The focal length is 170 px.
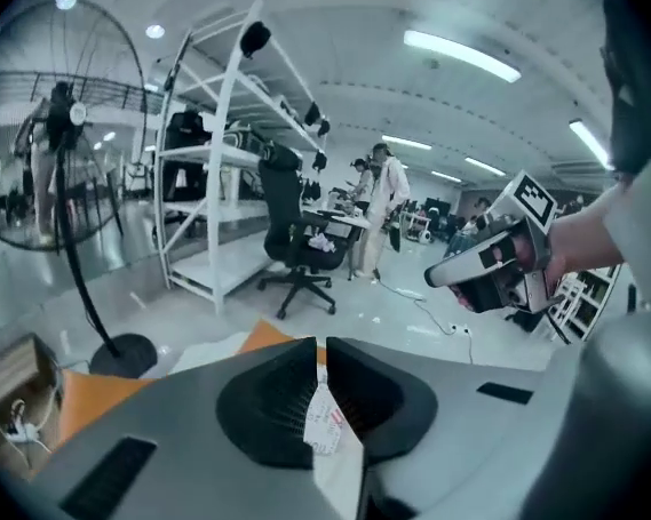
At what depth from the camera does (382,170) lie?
1589mm

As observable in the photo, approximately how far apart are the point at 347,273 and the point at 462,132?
4114 millimetres

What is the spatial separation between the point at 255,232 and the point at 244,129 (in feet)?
4.940

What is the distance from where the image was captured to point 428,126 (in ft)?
9.840

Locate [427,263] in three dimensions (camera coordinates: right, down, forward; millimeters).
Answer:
(1912, 77, 2995)

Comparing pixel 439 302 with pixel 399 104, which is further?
pixel 399 104

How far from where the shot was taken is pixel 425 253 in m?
3.707

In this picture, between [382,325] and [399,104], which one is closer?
[382,325]

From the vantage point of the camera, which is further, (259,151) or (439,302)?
(439,302)

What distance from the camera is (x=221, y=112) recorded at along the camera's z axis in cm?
60.5

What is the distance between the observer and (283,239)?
120.4 centimetres

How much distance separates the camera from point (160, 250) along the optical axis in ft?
3.266

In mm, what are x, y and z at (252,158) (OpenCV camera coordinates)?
(-465, -648, 945)

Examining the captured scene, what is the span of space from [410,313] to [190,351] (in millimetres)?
1600

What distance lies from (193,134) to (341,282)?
204.6cm

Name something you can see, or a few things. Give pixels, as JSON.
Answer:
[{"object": "book", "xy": [324, 417]}]

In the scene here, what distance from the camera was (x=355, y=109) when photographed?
10.038ft

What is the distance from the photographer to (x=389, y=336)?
1.167 meters
